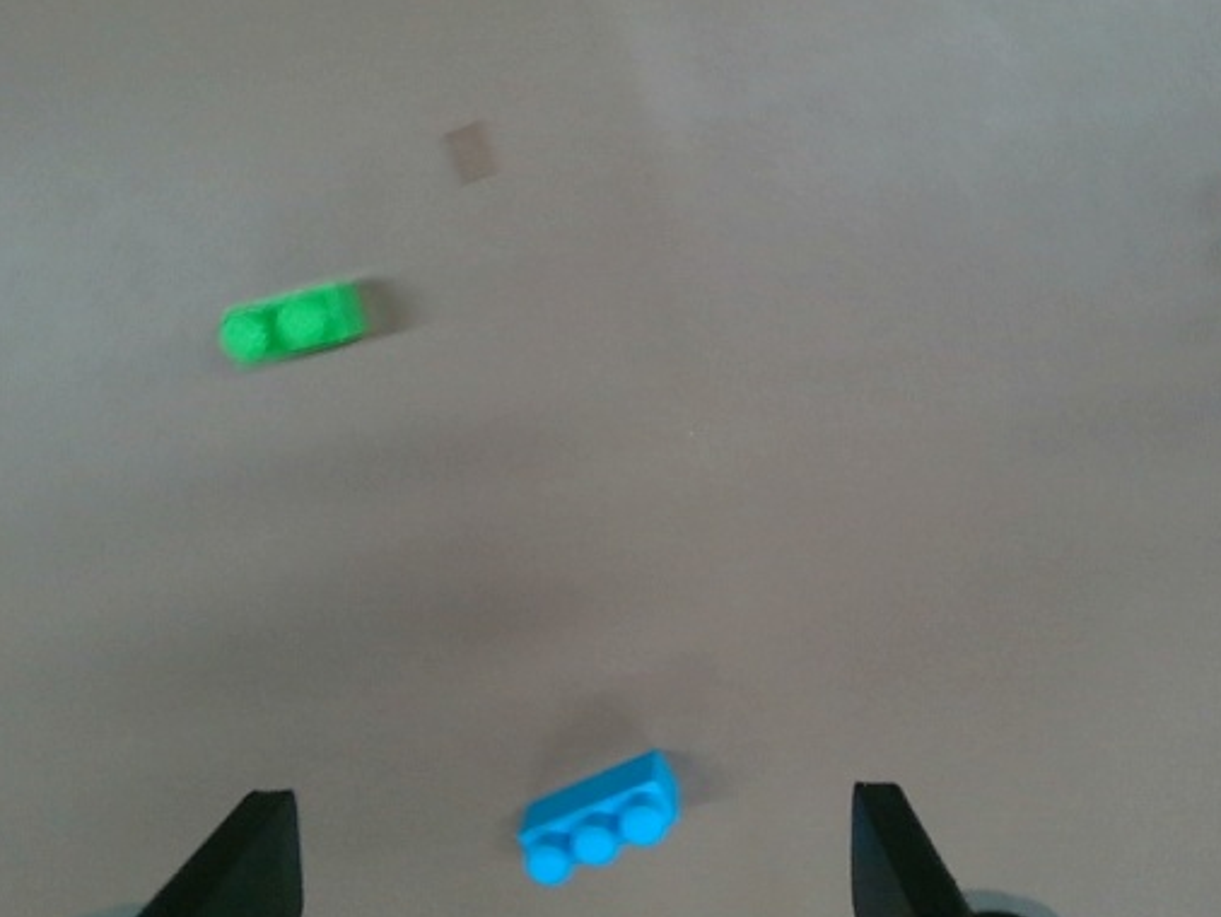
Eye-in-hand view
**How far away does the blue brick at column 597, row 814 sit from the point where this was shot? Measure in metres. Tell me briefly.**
It's roughly 0.567 m from the lens.

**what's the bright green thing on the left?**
It's a green plastic toy building brick.

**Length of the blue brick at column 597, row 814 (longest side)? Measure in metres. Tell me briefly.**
Probably 0.102 m.

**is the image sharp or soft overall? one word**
Soft

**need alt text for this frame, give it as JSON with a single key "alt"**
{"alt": "Two toy building bricks, one green and one blue, on a plain grey-brown surface with dark gripper fingers at the bottom edge"}

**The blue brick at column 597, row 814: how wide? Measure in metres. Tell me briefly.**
Around 0.053 m across.

